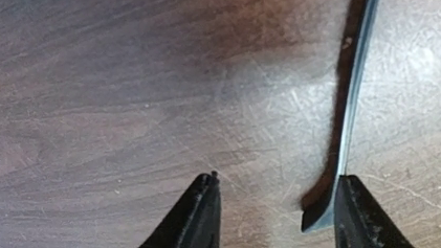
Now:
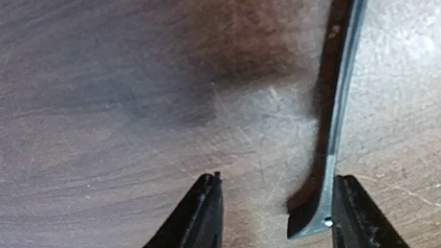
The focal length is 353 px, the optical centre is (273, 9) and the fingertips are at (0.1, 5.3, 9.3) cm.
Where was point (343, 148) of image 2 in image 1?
[354, 148]
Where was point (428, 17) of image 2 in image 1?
[428, 31]
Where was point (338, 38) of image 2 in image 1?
[351, 48]
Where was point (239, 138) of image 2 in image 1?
[262, 136]
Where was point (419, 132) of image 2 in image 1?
[421, 135]
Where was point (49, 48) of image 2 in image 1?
[97, 52]
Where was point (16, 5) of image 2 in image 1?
[68, 14]
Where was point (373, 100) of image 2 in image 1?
[380, 104]
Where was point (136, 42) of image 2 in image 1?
[178, 48]
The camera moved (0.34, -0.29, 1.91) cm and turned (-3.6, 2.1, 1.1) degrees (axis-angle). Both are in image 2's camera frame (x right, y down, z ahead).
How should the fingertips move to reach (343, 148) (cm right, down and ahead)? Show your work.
Match in image 1: (354, 148)
Lens distortion: large, but it has little effect on this depth
Without the rotation = (354, 148) rotated by (3.6, -2.1, -1.1) degrees = (341, 121)
Disparity in y = 121 - 148 = -27 px
Pixels from centre = 121 - 9 = 112 px
Depth = (focal length × move down - pixels from centre × move ahead) / disparity = (353 × (-0.29) - 112 × 1.91) / (-27) = (-102.37 - 213.92) / (-27) = -316.29 / (-27) = 11.7 cm
Right of the camera ≈ 2.5 cm
Down from the camera ≈ 4.9 cm
From the fingertips = (right, down, depth) - fingertips = (2.5, 4.9, 11.7) - (0.1, 5.3, 9.3) = (2.4, -0.4, 2.4) cm
Would closing now pinch that exact spot? no
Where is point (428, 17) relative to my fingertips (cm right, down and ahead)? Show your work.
Match in image 1: (428, 31)
Lens distortion: large, but it has little effect on this depth
Without the rotation = (428, 31) rotated by (3.6, -2.1, -1.1) degrees = (413, 6)
Disparity in x = 413 - 428 = -15 px
Pixels from centre = 413 - 273 = 140 px
Depth = (focal length × move right - pixels from centre × move ahead) / disparity = (353 × 0.34 - 140 × 1.91) / (-15) = (120.02 - 267.4) / (-15) = -147.38 / (-15) = 9.8 cm
Right of the camera ≈ 4.6 cm
Down from the camera ≈ 0.2 cm
From the fingertips = (right, down, depth) - fingertips = (4.6, 0.2, 9.8) - (0.1, 5.3, 9.3) = (4.5, -5.1, 0.5) cm
Would closing now pinch that exact spot? no
